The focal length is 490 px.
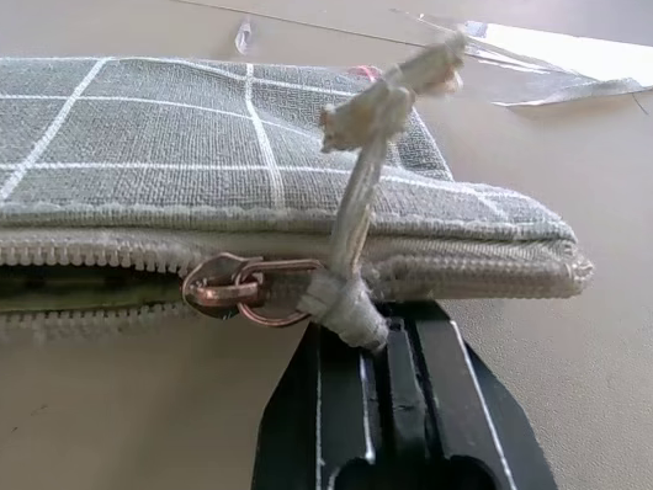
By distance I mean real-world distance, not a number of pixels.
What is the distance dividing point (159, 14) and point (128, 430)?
0.20m

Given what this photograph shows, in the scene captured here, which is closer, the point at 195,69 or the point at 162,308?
the point at 162,308

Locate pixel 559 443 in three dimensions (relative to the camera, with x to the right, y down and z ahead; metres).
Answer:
(0.047, 0.040, 0.097)

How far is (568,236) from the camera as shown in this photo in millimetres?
89

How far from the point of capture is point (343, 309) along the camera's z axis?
67 mm

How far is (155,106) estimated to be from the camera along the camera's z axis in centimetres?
11.8

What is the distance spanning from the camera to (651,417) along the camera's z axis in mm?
100

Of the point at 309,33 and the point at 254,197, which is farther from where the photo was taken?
the point at 309,33

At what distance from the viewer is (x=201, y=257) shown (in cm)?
7.4

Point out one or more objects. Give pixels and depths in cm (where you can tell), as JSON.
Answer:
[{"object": "coppery zipper slider", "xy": [229, 287], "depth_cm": 7.2}, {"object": "knotted pull cord", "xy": [364, 174]}]

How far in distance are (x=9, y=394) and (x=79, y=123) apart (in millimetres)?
57

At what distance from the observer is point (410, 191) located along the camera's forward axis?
0.301ft

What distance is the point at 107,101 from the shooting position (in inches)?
4.62

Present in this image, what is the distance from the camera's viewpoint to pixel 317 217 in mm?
79

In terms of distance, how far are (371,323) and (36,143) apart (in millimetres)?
74

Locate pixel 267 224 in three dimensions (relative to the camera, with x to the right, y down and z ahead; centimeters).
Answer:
(-0.9, -0.3, 7.8)

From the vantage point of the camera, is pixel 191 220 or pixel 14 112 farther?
pixel 14 112

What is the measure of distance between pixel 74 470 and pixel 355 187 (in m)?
0.07
